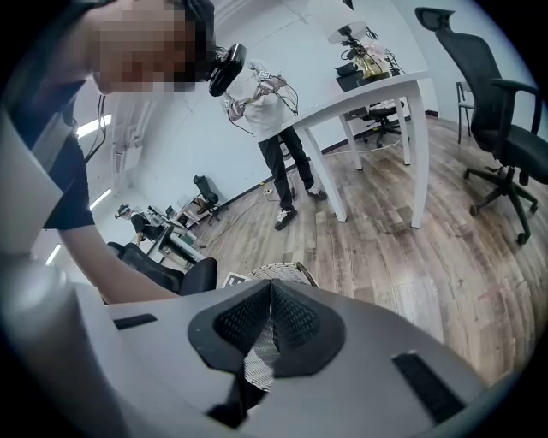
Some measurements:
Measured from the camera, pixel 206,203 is 2973 millimetres away.
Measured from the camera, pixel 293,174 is 2241 millimetres away.
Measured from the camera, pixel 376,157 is 1189 millimetres away.
